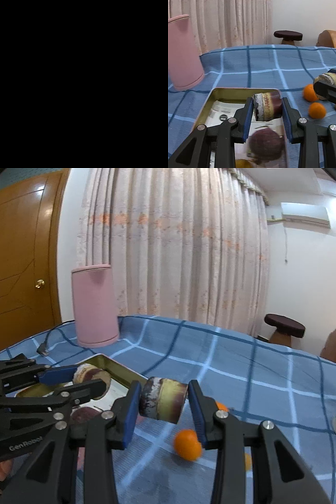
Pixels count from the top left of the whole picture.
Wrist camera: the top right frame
Prompt: Does a 1.8 centimeters opening suffice to grasp the mottled fruit located at (267, 106) across its width?
Response: no

Prompt: Work out how far the tin located at (231, 91) is from the mottled fruit located at (267, 106). Answer in cm. Digits only.
Response: 14.1

Prompt: Which lies at a shorter distance from the camera: the mottled fruit located at (267, 106) or the tin located at (231, 91)?
Response: mottled fruit

